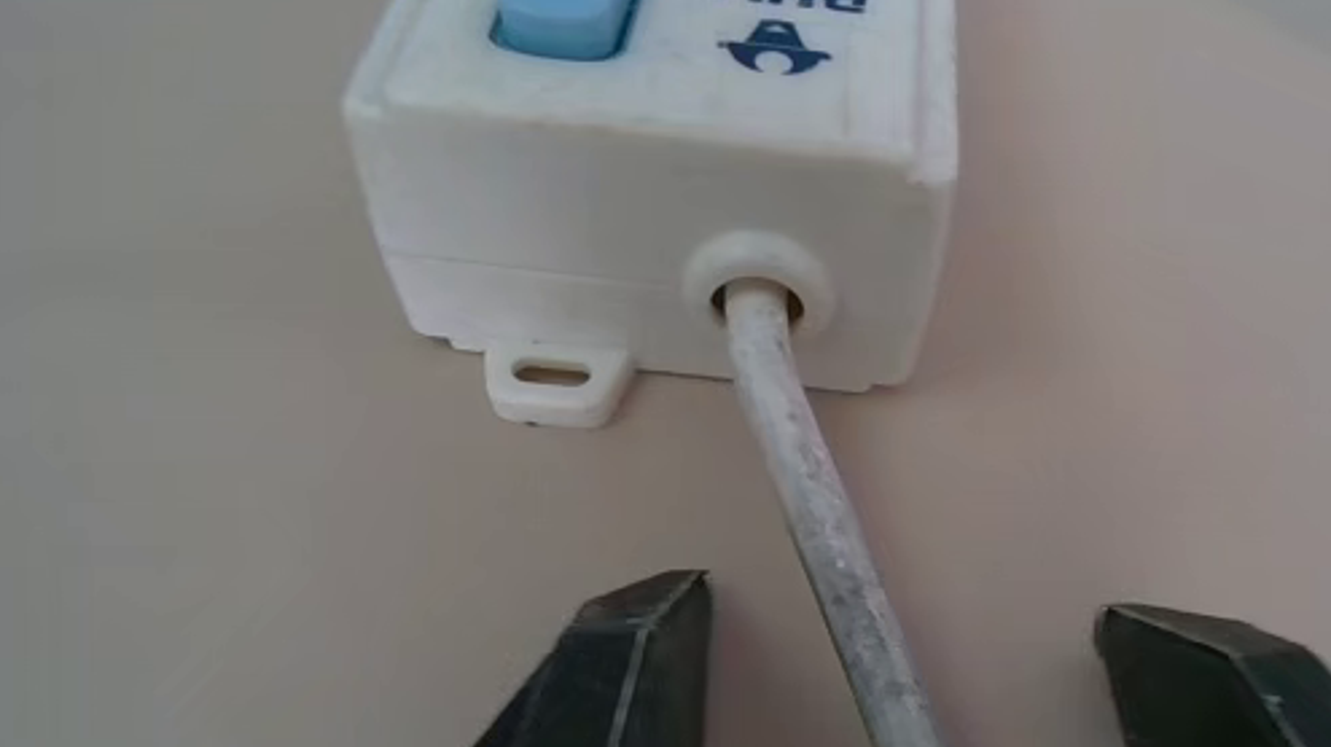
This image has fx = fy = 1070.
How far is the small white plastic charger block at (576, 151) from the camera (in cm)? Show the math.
Real size ≈ 6.1 cm
Edge pixels: (356, 151), (955, 151)
Apparent size = 955 - 356 = 599 px
Depth = focal length × real size / apparent size = 1070 × 6.1 / 599 = 10.9 cm
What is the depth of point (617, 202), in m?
0.11
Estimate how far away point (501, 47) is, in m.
0.11
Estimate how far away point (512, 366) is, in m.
0.12
